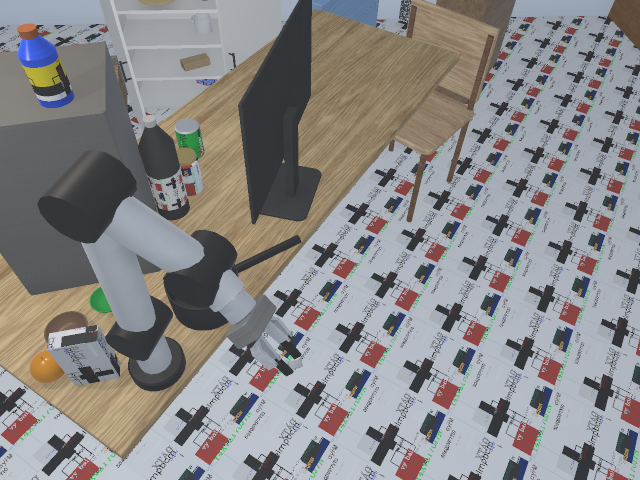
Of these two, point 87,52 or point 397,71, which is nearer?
point 87,52

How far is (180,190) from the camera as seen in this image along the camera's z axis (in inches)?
54.24

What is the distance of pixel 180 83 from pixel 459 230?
1966 millimetres

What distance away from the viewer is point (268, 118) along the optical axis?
1.167 m

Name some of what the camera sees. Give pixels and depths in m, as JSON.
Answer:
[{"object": "bottle", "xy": [163, 170], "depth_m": 1.296}]

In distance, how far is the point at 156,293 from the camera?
127.5 cm

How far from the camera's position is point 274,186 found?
151.6cm

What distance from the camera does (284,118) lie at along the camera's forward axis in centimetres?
128.8

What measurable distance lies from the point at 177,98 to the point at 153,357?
2.425 metres

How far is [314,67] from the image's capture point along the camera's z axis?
195.3 centimetres

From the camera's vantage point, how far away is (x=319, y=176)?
1.548m

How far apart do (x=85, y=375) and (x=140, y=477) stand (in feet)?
2.808

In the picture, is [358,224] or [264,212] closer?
[264,212]

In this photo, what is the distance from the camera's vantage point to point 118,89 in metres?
1.166

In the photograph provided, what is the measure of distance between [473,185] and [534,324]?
2.798ft

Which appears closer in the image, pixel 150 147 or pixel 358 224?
pixel 150 147

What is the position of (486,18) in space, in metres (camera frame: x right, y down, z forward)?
(0.883, -1.174, 2.725)

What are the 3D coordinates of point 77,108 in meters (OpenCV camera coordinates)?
(-0.450, -0.244, 0.954)
